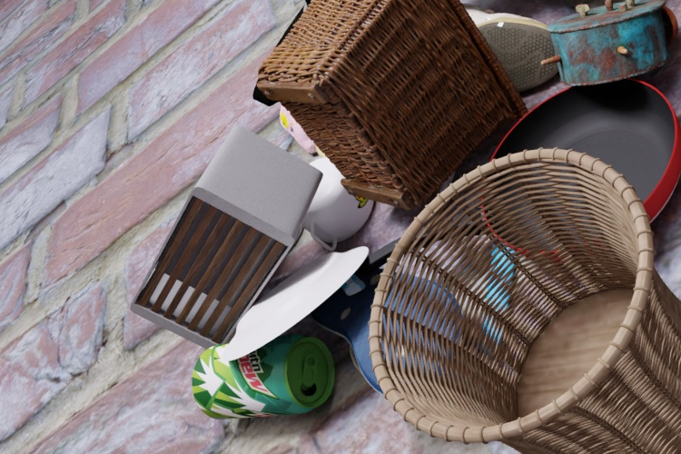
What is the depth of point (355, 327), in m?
0.83
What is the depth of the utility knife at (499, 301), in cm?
81.9
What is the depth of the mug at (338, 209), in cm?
101.9
